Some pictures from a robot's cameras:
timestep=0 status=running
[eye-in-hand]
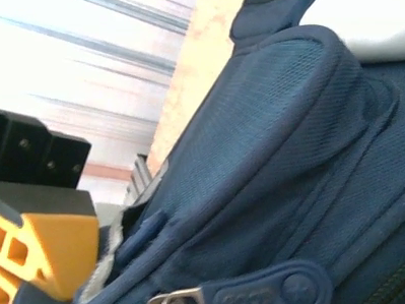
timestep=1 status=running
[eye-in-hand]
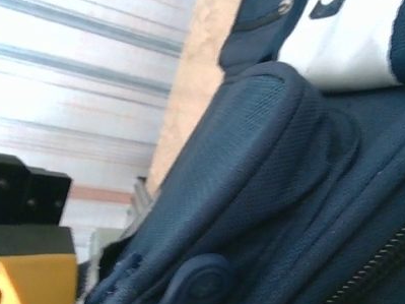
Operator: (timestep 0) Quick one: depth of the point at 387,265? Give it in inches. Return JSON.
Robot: {"value_in": 3.7}
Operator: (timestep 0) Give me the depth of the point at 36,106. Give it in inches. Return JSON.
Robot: {"value_in": 26.5}
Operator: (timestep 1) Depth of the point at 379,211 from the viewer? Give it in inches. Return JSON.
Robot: {"value_in": 3.2}
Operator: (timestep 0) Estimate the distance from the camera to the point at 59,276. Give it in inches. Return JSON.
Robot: {"value_in": 6.0}
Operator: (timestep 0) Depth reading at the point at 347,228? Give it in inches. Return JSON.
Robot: {"value_in": 3.9}
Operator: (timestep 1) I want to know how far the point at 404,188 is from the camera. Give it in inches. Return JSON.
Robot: {"value_in": 3.2}
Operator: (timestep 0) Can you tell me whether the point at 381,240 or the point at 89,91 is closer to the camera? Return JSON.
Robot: {"value": "point at 381,240"}
